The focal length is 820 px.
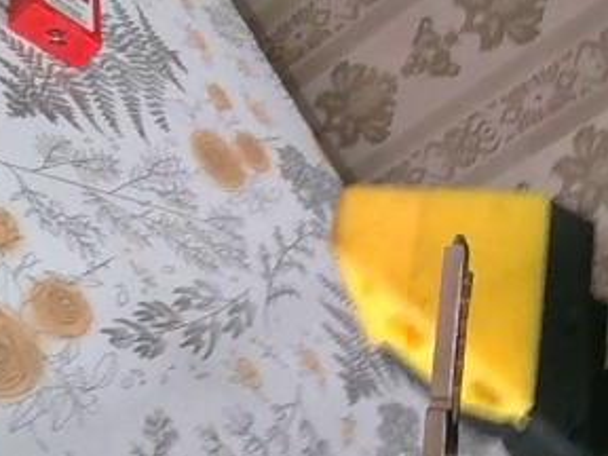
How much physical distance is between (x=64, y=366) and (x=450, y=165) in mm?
380

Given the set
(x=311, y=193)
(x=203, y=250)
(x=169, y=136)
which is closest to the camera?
(x=203, y=250)

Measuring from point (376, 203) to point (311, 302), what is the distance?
1.056ft

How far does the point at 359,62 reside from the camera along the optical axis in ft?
2.14

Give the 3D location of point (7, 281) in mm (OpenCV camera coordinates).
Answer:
(-113, 22, 334)

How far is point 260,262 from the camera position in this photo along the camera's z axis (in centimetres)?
47.8

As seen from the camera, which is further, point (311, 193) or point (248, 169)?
point (311, 193)

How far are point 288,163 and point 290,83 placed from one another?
13.7cm

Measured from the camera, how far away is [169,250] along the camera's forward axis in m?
0.42

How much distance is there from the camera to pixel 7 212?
0.35 meters

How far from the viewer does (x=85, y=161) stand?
1.339 ft

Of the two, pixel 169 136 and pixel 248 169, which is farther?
pixel 248 169

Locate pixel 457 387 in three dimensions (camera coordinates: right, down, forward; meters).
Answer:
(0.018, 0.019, 0.094)

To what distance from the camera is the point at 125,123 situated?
1.477ft

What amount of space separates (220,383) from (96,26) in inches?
7.35

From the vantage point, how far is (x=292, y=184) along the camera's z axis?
0.56 meters

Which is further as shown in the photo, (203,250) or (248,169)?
(248,169)

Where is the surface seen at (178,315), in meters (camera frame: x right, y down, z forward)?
(-0.059, 0.042, 0.400)

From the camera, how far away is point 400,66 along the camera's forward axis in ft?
2.10

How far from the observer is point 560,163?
0.60 m

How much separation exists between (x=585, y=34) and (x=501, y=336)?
0.45 metres

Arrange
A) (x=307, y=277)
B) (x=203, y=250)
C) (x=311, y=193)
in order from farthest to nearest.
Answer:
(x=311, y=193) > (x=307, y=277) > (x=203, y=250)

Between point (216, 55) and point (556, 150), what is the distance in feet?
0.81
